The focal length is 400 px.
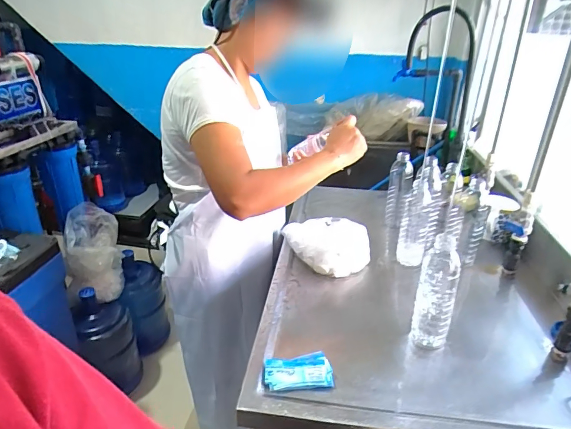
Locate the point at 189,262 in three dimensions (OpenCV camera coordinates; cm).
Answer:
(-23.9, 12.0, 99.1)

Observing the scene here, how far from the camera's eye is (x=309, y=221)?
3.358 feet

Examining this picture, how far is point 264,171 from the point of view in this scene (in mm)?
785

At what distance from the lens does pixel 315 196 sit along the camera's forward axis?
1292 mm

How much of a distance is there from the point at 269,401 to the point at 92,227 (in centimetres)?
117.8

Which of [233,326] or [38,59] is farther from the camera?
[38,59]

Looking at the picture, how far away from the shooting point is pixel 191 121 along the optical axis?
2.631ft

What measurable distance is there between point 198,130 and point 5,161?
29.79 inches

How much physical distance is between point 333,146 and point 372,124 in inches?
38.66

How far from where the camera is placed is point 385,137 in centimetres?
180.2

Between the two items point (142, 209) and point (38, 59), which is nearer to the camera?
point (38, 59)

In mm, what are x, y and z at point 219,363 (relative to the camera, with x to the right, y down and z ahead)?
(-174, 391, 1043)

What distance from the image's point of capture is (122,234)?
2.548 metres

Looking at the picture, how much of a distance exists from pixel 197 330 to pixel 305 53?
83.2cm

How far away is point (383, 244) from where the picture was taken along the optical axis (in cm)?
109.7

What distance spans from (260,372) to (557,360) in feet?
1.694

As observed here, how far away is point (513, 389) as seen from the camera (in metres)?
0.743

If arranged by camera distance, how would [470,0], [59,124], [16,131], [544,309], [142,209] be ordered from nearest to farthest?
[544,309], [16,131], [59,124], [470,0], [142,209]

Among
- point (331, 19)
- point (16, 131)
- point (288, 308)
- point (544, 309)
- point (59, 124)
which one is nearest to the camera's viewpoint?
point (288, 308)

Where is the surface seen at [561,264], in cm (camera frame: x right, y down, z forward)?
(60.6, 10.9, 87.0)

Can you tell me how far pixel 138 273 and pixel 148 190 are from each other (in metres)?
1.259

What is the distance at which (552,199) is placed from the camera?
107.5 cm

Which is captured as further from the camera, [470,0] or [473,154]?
[470,0]
